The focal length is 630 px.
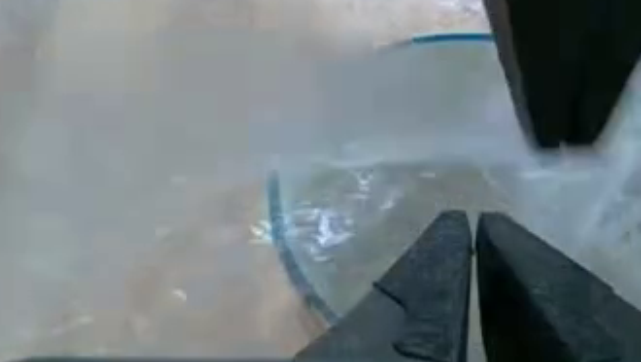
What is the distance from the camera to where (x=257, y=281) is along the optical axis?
23.2cm

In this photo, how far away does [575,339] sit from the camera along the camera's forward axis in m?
0.06

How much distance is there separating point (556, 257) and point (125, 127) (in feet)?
0.77

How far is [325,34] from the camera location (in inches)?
12.52

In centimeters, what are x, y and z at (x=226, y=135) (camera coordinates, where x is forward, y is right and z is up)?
(27.8, -3.9, 2.0)

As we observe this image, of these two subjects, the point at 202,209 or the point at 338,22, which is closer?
the point at 202,209

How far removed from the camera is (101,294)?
0.23 m

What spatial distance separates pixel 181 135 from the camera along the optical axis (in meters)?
0.28

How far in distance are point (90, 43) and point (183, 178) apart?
104 millimetres

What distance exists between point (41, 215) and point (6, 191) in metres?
0.02

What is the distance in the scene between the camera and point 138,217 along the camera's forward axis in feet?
0.83

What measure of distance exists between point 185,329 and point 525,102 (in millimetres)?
164

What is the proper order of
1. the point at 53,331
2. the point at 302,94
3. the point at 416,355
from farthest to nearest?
the point at 302,94 → the point at 53,331 → the point at 416,355

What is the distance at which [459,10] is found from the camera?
0.33 metres

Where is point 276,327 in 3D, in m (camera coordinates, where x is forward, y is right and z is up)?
(0.221, -0.014, -0.049)

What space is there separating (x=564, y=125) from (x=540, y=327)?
3.4 cm

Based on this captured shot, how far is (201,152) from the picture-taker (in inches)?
10.74

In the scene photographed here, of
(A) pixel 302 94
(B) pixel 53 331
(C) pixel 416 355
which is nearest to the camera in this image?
(C) pixel 416 355

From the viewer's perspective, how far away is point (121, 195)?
261 millimetres

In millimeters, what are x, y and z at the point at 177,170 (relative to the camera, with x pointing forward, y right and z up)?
(267, -57, 5)

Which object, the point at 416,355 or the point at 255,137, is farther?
the point at 255,137

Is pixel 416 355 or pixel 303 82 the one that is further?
pixel 303 82

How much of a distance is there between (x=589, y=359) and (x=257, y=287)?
0.590 ft
